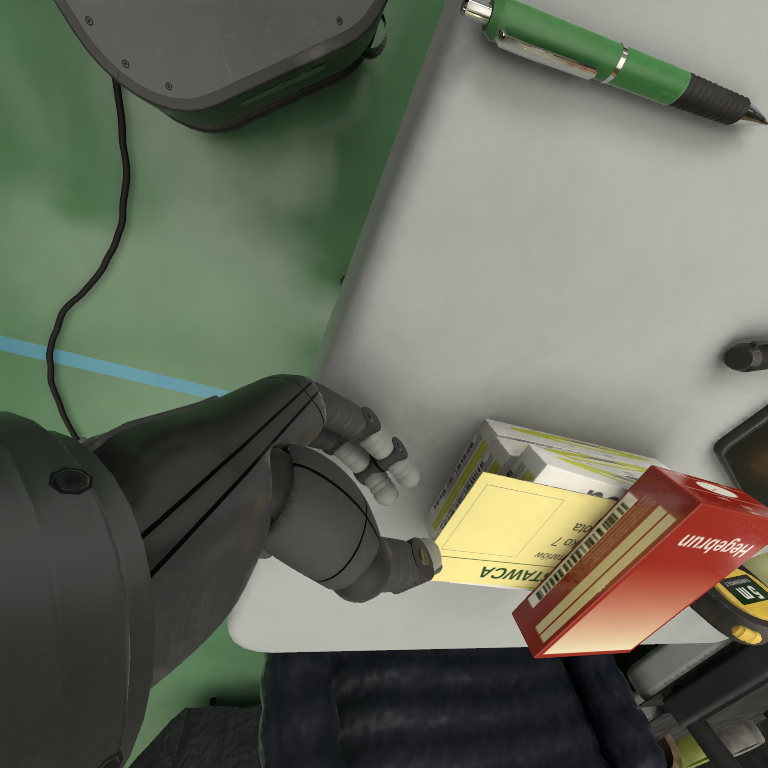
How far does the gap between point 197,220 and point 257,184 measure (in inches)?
6.21

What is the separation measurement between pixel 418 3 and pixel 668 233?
0.823 metres

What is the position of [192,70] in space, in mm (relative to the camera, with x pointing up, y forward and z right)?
(428, 446, -262)

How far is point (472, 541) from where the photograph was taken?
166mm

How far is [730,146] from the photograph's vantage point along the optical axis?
144 mm

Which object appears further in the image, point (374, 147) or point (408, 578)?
point (374, 147)

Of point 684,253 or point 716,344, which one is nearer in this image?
point 684,253

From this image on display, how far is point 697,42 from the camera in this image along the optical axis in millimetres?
123

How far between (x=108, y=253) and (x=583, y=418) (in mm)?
947

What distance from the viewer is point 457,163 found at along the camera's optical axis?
127 millimetres

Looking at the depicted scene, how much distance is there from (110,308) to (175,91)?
541mm

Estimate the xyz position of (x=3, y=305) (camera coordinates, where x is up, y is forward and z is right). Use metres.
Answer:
(0.177, 0.737, -0.860)

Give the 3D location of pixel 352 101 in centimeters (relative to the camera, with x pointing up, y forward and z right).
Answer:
(59.4, 68.6, -6.6)

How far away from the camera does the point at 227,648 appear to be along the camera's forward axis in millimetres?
1565

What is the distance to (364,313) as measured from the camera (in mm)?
149

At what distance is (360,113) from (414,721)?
1.085 m

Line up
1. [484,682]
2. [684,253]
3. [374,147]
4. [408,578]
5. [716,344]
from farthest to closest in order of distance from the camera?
1. [374,147]
2. [484,682]
3. [716,344]
4. [684,253]
5. [408,578]

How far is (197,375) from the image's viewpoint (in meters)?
0.901

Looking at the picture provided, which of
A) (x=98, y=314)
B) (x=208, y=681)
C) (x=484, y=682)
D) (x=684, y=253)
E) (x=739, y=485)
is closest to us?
(x=684, y=253)

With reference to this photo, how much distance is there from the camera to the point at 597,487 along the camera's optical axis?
16.6cm

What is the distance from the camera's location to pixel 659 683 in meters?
0.599

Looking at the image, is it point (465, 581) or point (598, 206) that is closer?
point (598, 206)

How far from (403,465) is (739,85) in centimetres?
21.1
